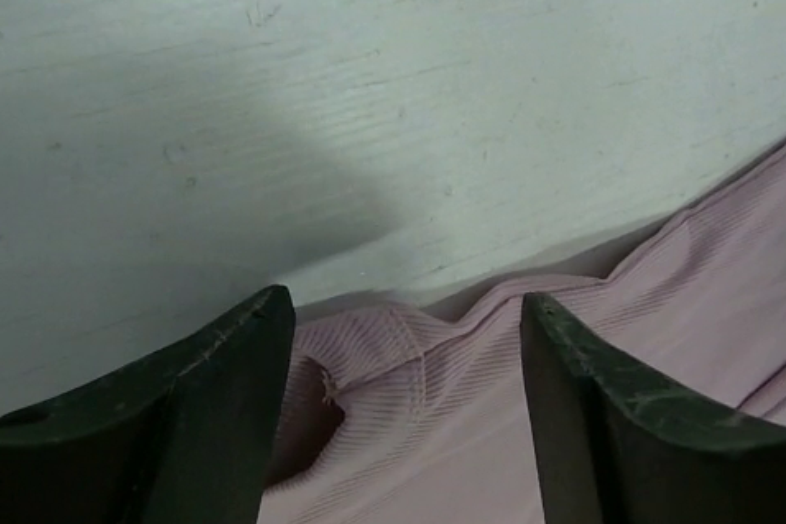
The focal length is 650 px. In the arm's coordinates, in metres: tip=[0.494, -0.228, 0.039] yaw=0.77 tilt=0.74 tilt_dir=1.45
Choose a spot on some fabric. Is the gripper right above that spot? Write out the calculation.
Fabric: at (415, 521)
Going straight down, the gripper lands at: (361, 271)
Gap right in the image ≈ 0.017 m
Gap up in the image ≈ -0.104 m
Image right, in the arm's axes = (cos(yaw), sin(yaw)) = (cos(0.77), sin(0.77)) = (0.718, 0.696)
Image up, in the arm's axes = (-sin(yaw), cos(yaw)) = (-0.696, 0.718)
Move = gap right × image right + gap up × image up = 0.017 × (0.718, 0.696) + (-0.104) × (-0.696, 0.718) = (0.085, -0.063) m
Goal = tip + move = (0.494, -0.228) + (0.085, -0.063) = (0.579, -0.291) m
Distance to move = √(0.085² + (-0.063)²) = 0.106 m
Lined up (within 0.02 m)? 0.106 ≥ 0.02, so no
